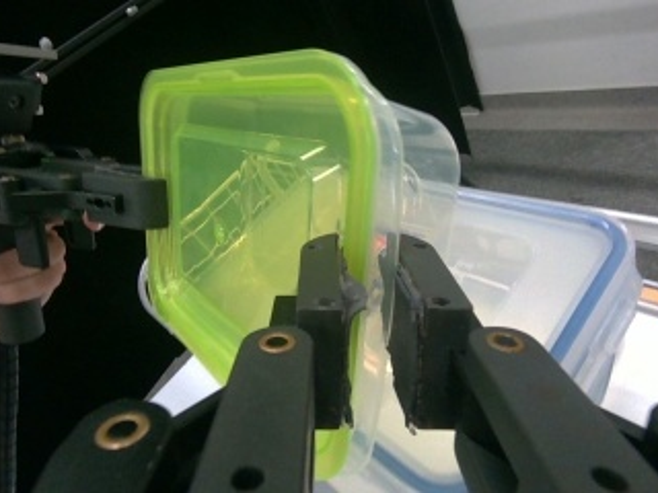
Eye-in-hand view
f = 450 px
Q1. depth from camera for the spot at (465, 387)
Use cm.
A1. 7.1

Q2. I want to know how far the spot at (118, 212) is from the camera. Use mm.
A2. 205

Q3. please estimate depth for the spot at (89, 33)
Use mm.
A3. 971

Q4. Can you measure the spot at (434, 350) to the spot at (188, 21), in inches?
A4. 49.2

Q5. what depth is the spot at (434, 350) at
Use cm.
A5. 7.4

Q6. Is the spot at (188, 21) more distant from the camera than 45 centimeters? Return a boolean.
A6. true

